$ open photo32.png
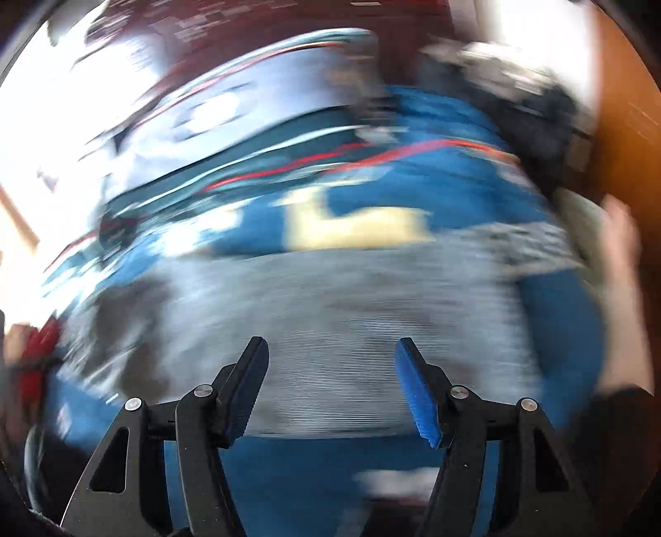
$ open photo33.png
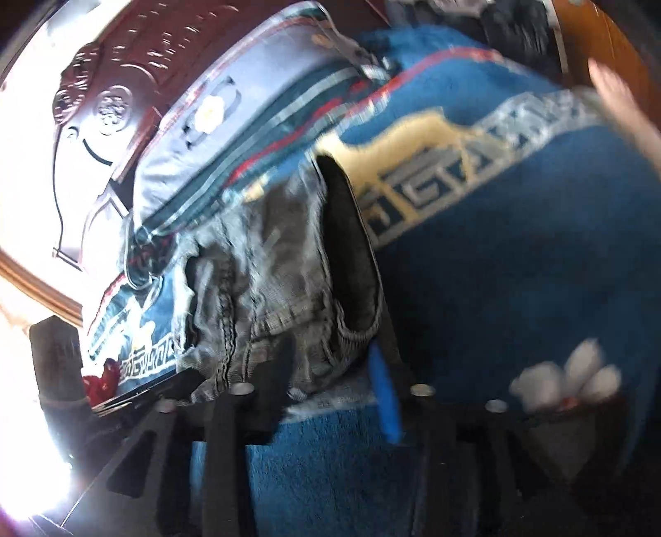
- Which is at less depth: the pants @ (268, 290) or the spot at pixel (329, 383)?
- The spot at pixel (329, 383), I think.
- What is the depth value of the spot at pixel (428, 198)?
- Roughly 18.8 cm from the viewpoint.
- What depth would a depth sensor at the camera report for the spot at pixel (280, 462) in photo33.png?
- Maybe 15.0 cm.
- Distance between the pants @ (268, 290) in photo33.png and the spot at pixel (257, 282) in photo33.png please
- Just about 1.3 cm.
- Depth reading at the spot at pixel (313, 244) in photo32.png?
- Estimated at 27.9 cm.
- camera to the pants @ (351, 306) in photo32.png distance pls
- 21.9 cm or so.
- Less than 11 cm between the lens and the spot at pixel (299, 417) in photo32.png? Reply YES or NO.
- NO.
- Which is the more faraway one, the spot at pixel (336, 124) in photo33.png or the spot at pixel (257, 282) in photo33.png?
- The spot at pixel (336, 124) in photo33.png is deeper.
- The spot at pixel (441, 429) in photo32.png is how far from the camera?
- It's 6.1 cm away.
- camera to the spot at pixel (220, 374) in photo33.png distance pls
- The spot at pixel (220, 374) in photo33.png sits about 14.9 cm away.
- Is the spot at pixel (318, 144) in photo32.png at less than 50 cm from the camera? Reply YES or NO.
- YES.
